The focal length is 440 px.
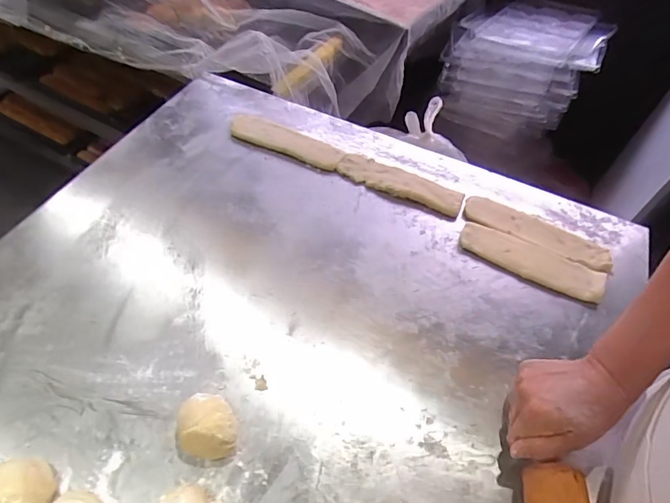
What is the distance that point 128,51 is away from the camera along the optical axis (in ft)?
3.007

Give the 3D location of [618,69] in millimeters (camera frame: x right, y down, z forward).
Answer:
(687, -441, 1076)

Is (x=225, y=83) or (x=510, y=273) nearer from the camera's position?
(x=510, y=273)

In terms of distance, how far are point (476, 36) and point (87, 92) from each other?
3.645 ft

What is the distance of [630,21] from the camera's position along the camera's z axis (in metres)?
1.011

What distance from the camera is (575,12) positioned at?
1026 mm

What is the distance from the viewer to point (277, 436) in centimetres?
45.9

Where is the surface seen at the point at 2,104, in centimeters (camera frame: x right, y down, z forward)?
(-123.0, -54.3, 164.1)

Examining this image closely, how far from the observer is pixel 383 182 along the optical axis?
26.84 inches

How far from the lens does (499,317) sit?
567mm

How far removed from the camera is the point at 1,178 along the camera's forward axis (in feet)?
5.556

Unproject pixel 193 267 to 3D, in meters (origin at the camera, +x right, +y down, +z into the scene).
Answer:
(-0.184, 0.021, 0.578)

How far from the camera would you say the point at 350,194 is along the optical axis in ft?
2.193

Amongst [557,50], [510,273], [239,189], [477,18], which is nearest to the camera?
[510,273]

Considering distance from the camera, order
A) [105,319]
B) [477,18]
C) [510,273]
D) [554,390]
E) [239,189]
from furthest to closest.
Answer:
1. [477,18]
2. [239,189]
3. [510,273]
4. [105,319]
5. [554,390]

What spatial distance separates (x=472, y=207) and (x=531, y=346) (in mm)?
227

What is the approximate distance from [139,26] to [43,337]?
28.33 inches

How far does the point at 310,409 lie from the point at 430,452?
132 mm

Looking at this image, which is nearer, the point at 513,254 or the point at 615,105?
the point at 513,254

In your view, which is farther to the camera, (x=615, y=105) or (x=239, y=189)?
(x=615, y=105)

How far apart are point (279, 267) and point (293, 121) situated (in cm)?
29.8

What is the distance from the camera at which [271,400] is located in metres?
0.482
